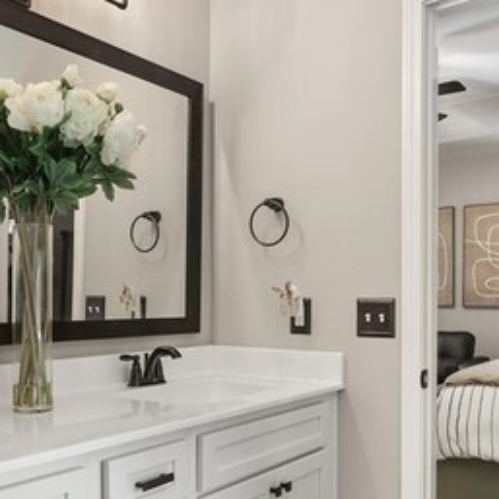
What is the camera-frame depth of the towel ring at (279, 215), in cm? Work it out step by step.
Edge pixels: (269, 197), (269, 248)
Physical size across the view ≈ 17.9 cm
Size in the image = 248 - 197 = 51 px
Focal length ≈ 660 px
Distance from the camera = focal length * physical size / size in the image = 660 * 17.9 / 51 = 231.6 cm
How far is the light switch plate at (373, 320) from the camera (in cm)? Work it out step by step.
Edge pixels: (376, 297), (376, 338)
Physical size across the view ≈ 12.9 cm
Size in the image = 338 - 297 = 41 px
Distance from the camera = focal length * physical size / size in the image = 660 * 12.9 / 41 = 207.7 cm
